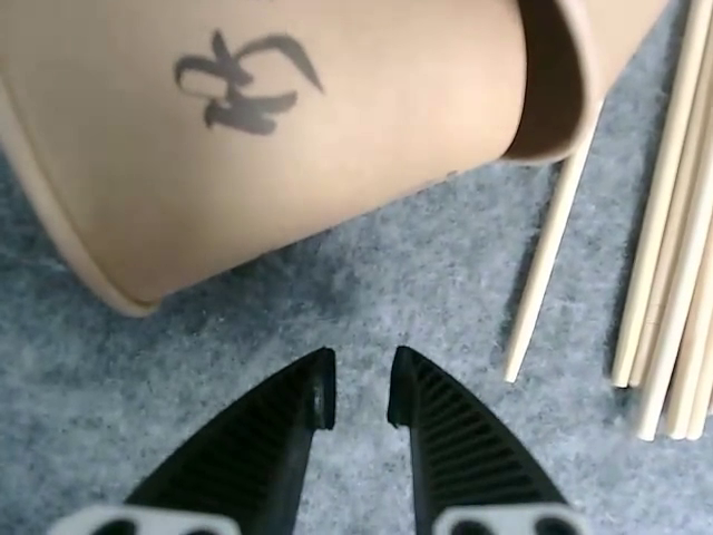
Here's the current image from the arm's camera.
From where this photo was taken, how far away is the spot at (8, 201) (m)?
0.137 m.
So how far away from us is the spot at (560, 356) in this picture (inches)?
5.9 in.
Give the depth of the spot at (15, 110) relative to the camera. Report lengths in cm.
7.0 cm.
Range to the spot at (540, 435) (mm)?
150 mm.
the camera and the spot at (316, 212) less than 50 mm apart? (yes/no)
No.
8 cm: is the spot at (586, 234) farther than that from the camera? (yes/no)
Yes.
